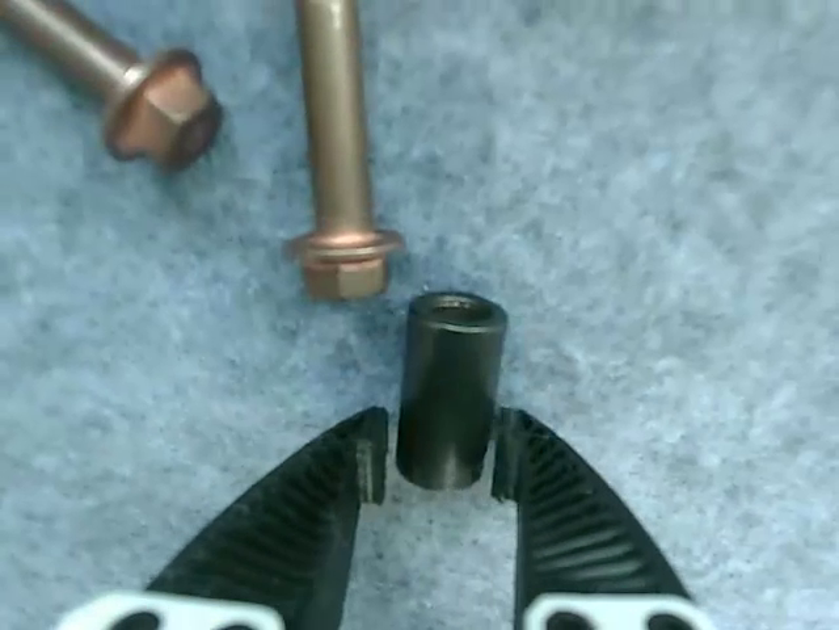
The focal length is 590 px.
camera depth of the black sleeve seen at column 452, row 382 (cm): 10
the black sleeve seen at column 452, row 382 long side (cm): 4
